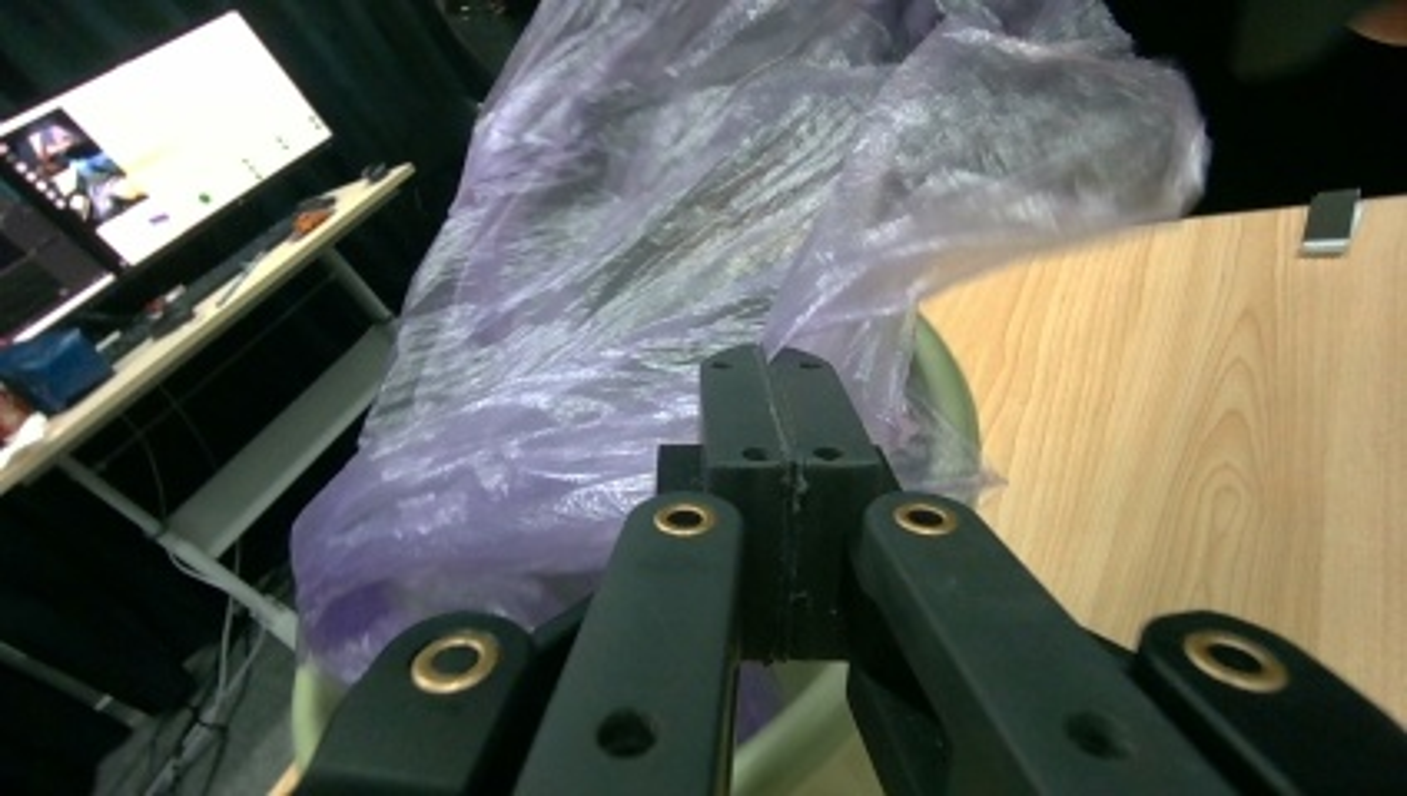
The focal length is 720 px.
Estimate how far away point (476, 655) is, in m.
0.06
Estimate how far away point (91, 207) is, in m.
1.54
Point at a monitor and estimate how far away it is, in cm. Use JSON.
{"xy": [144, 150], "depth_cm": 160.9}
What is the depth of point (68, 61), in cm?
166.7
